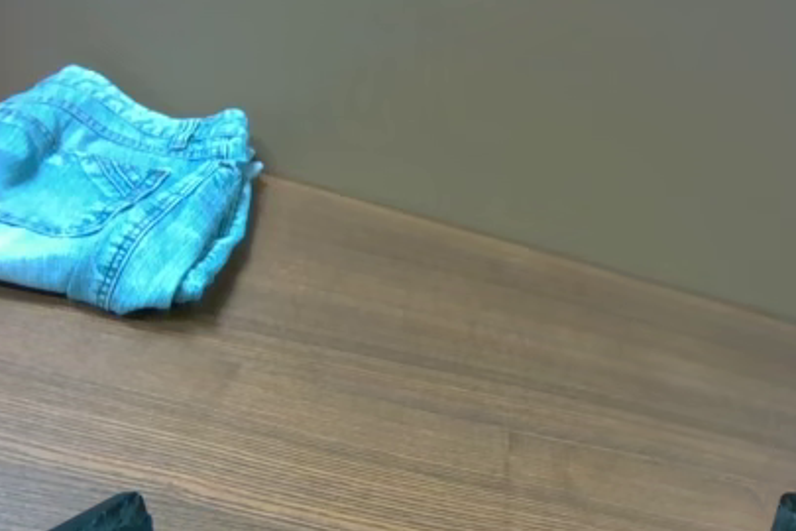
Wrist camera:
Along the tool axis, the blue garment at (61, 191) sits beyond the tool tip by 34.2 cm.
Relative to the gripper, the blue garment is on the left.
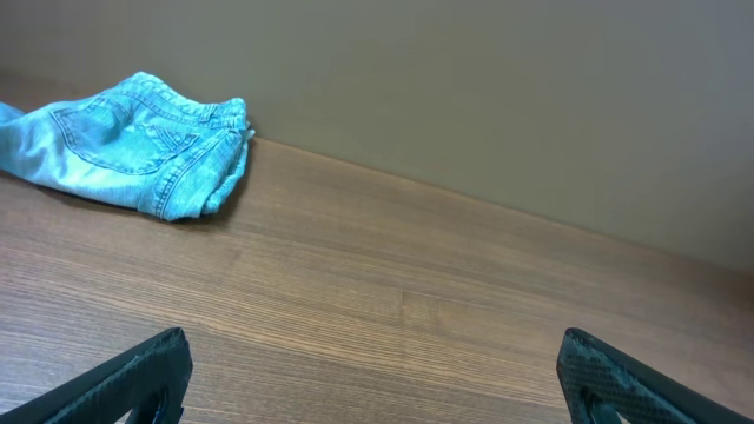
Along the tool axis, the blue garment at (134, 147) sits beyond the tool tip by 33.9 cm.
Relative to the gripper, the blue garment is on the left.
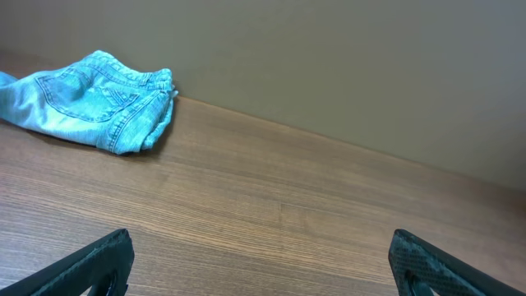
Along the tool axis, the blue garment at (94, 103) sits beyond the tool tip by 34.2 cm.
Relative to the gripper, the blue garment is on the left.
